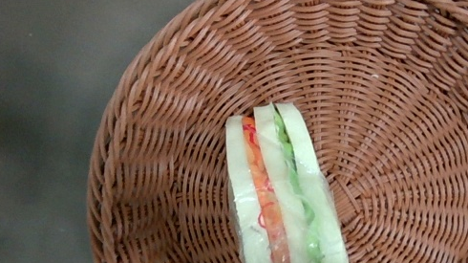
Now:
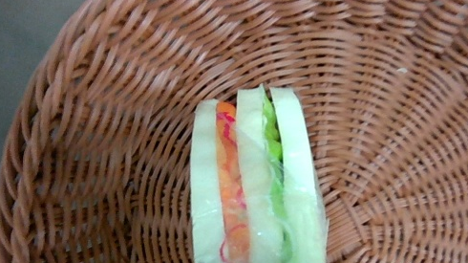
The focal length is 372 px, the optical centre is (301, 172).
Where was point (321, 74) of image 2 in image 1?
[312, 85]
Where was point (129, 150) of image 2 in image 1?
[171, 159]
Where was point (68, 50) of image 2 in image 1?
[128, 92]
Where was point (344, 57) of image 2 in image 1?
[328, 71]
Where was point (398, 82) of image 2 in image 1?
[373, 85]
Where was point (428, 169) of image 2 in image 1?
[402, 151]
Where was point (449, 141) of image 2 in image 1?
[417, 127]
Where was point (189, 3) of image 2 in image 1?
[208, 46]
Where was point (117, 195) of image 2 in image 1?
[166, 194]
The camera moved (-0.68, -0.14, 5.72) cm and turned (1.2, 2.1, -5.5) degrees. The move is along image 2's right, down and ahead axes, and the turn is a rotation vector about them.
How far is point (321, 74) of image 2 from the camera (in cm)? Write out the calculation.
Match in image 1: (312, 85)
Lens distortion: small
Corrected for the turn = (312, 85) rotated by (-1.2, -2.1, 5.5) degrees = (306, 94)
Disparity in y = 94 - 74 = 20 px
Pixels from centre = 94 - 172 = -78 px
Depth = (focal length · move down - pixels from centre · move ahead) / disparity = (372 · (-0.14) - (-78) · 5.72) / 20 = (-52.08 - (-446.16)) / 20 = 394.08 / 20 = 19.7 cm
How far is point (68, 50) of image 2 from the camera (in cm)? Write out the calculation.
Match in image 1: (128, 92)
Lens distortion: small
Corrected for the turn = (128, 92) rotated by (-1.2, -2.1, 5.5) degrees = (120, 82)
Disparity in x = 120 - 68 = 52 px
Pixels from centre = 120 - 301 = -181 px
Depth = (focal length · move right - pixels from centre · move ahead) / disparity = (372 · (-0.68) - (-181) · 5.72) / 52 = (-252.96 - (-1035.32)) / 52 = 782.36 / 52 = 15.0 cm
